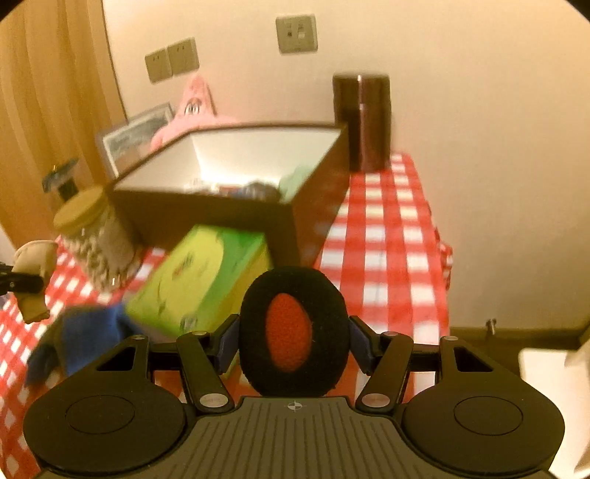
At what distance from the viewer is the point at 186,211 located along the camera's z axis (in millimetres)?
310

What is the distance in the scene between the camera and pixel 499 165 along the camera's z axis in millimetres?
511

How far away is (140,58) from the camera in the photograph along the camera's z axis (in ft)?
1.770

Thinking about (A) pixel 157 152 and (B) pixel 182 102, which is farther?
(B) pixel 182 102

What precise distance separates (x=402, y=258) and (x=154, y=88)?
29.77 inches

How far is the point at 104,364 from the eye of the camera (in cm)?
6.5

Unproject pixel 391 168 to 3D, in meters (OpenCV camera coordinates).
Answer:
(0.201, -0.174, 0.518)

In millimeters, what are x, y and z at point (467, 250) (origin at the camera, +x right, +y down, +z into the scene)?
(512, -12, 696)

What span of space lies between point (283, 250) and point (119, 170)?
562 mm

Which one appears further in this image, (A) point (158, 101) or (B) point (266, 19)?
(A) point (158, 101)

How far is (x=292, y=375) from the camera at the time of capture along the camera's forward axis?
12.2 cm

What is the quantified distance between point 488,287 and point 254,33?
1003 millimetres

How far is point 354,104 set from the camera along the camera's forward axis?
43.5 cm

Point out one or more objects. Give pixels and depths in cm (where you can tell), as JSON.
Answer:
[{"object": "blue towel", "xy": [84, 335], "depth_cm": 26.1}, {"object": "black ring-shaped ear cushion", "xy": [291, 327]}, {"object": "brown canister", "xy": [363, 121], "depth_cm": 44.8}]

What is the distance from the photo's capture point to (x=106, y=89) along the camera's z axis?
0.562 metres

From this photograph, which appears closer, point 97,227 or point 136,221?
point 97,227

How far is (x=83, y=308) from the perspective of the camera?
291 mm

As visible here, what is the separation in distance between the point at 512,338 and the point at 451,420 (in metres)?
1.270
